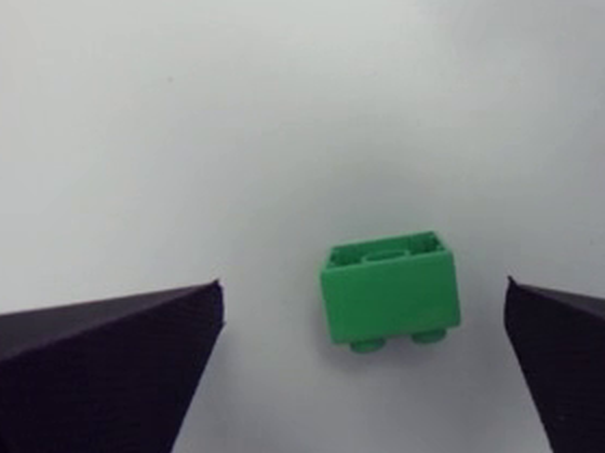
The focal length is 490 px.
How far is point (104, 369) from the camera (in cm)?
6.8
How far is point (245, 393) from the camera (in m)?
0.146
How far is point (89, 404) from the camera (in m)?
0.062
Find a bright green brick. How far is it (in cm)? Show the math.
Pixel: (390, 287)
Edge pixels: (325, 301), (456, 283)
Apparent span = √((456 − 325)² + (301 − 283)²) = 132 px
Physical span ≈ 3.4 cm
Distance from the camera = focal length × physical span ÷ apparent span = 490 × 3.4 ÷ 132 = 12.6 cm
